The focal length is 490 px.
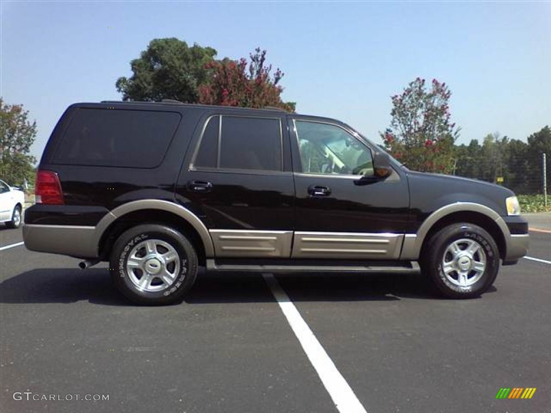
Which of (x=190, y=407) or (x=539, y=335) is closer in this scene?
(x=190, y=407)

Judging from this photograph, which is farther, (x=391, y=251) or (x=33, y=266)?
(x=33, y=266)

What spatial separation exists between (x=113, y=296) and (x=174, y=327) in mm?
1390

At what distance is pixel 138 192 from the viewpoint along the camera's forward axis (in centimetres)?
498

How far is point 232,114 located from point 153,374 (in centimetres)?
292

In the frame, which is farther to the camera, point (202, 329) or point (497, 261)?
point (497, 261)

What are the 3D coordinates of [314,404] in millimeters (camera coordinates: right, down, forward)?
(245, 1240, 3057)

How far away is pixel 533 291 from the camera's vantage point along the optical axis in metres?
5.96

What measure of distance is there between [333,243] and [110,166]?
2.47 metres

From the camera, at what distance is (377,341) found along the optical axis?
13.6ft

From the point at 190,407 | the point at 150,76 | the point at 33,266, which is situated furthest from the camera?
the point at 150,76

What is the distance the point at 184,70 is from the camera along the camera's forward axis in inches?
1678

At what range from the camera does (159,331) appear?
14.3ft

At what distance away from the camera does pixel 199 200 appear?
5043mm

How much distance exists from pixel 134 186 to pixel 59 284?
2.09 metres

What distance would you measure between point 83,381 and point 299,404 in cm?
150

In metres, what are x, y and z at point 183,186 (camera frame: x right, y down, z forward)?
(-0.95, -0.20, 5.03)

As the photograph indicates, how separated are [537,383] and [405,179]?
8.26 feet

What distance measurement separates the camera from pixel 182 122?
5227mm

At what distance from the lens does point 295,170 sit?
5.22 meters

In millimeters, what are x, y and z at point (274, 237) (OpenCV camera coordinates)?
(-14, 327, 5160)

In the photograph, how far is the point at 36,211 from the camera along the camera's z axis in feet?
16.2

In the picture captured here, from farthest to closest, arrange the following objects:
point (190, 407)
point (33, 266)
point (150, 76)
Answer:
point (150, 76) → point (33, 266) → point (190, 407)
